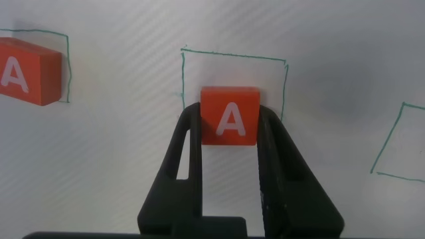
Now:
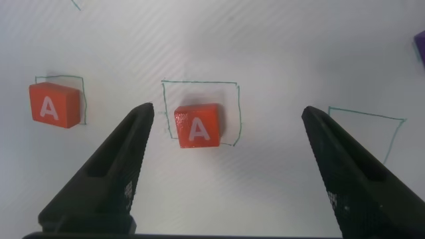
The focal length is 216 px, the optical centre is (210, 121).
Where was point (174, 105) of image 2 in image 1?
[195, 85]
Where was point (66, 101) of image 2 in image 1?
[40, 67]
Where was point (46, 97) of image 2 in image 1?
[11, 59]
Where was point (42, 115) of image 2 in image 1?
[4, 83]
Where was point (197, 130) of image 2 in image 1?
[230, 121]
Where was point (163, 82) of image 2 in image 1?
[183, 51]
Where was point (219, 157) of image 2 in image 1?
[247, 157]
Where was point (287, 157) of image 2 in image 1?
[335, 163]
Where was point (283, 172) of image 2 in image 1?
[327, 181]
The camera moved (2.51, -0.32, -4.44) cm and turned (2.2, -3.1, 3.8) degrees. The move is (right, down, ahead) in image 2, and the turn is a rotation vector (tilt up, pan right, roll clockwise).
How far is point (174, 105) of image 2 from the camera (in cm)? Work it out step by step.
Same point in image 1: (195, 85)
Lens distortion: small
With the camera's turn undone = (195, 85) rotated by (-2.2, 3.1, -3.8) degrees = (205, 94)
Shift in x = 205 − 174 = 31 px
Pixels from centre = 205 − 210 = -5 px
Depth = (focal length × move right − pixels from centre × move ahead) ÷ shift = (216 × 2.51 − (-5) × (-4.44)) ÷ 31 = (542.16 − 22.2) ÷ 31 = 519.96 ÷ 31 = 16.8 cm
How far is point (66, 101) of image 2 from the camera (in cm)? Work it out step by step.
Same point in image 1: (40, 67)
Lens distortion: small
With the camera's turn undone = (40, 67) rotated by (-2.2, 3.1, -3.8) degrees = (57, 88)
Shift in y = 88 − 101 = -13 px
Pixels from centre = 88 − 121 = -33 px
Depth = (focal length × move down − pixels from centre × move ahead) ÷ shift = (216 × (-0.32) − (-33) × (-4.44)) ÷ (-13) = (-69.12 − 146.52) ÷ (-13) = -215.64 ÷ (-13) = 16.6 cm
